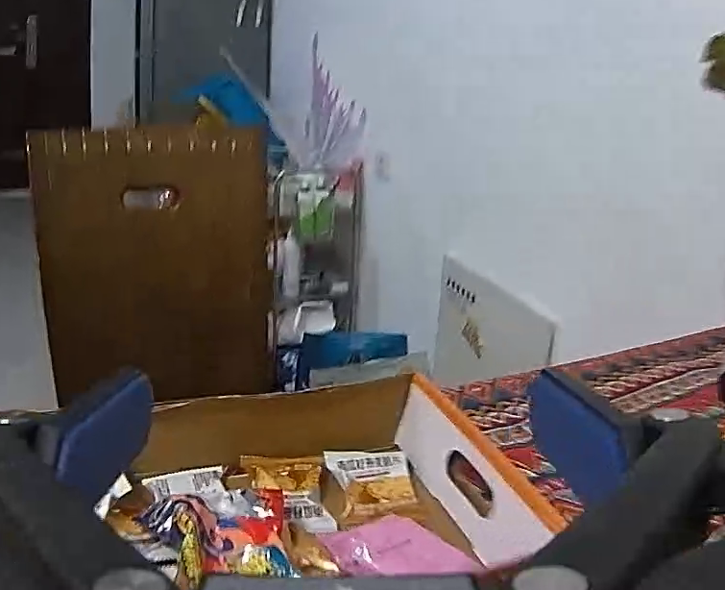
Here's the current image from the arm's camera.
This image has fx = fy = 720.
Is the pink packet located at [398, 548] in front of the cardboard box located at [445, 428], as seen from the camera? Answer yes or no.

yes

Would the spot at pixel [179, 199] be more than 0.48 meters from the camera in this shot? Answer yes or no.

yes

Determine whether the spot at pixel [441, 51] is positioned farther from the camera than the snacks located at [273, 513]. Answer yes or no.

yes

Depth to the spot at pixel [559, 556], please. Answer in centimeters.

The spot at pixel [559, 556] sits about 6.9 centimeters away.

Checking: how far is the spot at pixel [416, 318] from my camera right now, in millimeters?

Maybe 1828 millimeters.

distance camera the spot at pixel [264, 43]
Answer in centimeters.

The depth is 286.6 centimeters.

